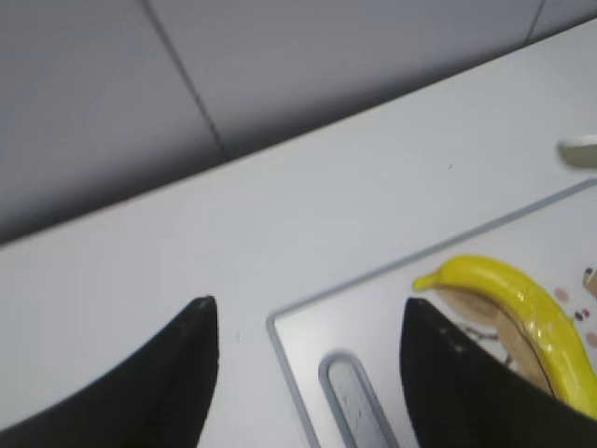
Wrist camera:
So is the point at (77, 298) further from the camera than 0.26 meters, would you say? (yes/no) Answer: yes
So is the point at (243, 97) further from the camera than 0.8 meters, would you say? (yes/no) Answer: no
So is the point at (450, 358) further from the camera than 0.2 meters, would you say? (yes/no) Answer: no
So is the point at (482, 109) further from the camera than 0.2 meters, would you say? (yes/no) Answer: yes
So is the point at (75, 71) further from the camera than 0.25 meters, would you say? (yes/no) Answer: yes
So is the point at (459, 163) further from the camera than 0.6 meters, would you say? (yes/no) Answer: no
